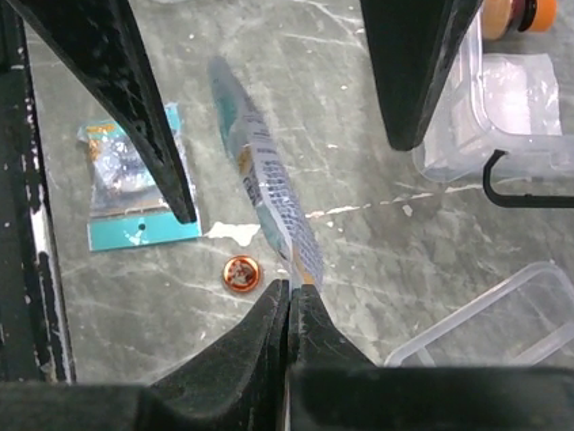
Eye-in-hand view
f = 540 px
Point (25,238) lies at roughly 0.378 metres from the camera.
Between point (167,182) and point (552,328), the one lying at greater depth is point (552,328).
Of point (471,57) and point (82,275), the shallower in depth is point (471,57).
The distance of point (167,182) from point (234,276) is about 0.251 metres.
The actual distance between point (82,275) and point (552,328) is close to 0.350 metres.
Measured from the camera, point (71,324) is 0.373 metres away.
